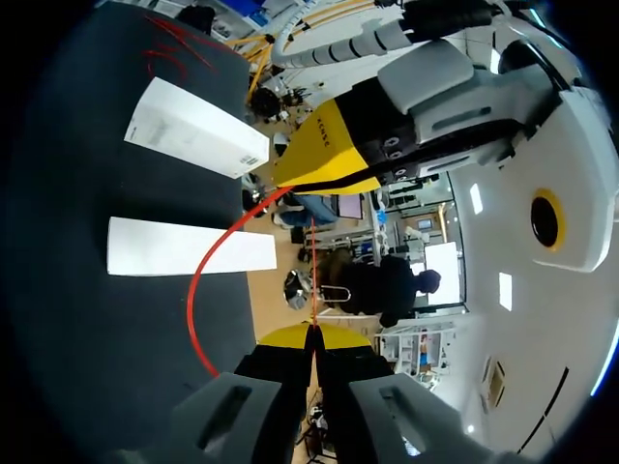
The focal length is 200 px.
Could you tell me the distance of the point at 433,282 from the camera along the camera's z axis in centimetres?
134.3

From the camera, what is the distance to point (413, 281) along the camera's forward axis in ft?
4.446

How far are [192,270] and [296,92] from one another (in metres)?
2.845

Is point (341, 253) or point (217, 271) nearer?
point (217, 271)

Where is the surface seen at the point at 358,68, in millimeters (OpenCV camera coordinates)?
(577, -2225, 1965)

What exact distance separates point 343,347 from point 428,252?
2.099 metres

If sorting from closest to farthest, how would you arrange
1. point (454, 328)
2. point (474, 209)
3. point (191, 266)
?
point (191, 266)
point (454, 328)
point (474, 209)

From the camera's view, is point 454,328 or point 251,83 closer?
point 251,83

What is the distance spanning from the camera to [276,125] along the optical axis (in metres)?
1.939

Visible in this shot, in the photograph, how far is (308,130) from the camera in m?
0.078

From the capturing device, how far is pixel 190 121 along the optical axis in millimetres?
229

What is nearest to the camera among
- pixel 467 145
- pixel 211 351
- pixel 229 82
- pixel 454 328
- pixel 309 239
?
pixel 467 145

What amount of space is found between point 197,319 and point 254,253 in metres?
0.170

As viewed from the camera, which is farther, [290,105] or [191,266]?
[290,105]

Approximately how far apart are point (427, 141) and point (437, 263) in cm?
206.8

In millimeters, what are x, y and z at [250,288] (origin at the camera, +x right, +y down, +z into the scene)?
(-461, 371, 1372)

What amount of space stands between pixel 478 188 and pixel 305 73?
12.703 ft

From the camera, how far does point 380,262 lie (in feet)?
5.222

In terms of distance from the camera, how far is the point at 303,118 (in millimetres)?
2471

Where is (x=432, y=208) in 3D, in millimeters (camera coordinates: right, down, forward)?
(3277, -782, 4947)

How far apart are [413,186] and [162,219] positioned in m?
4.126

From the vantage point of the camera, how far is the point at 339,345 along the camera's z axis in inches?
2.99

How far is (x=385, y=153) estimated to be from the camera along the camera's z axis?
7.4 cm
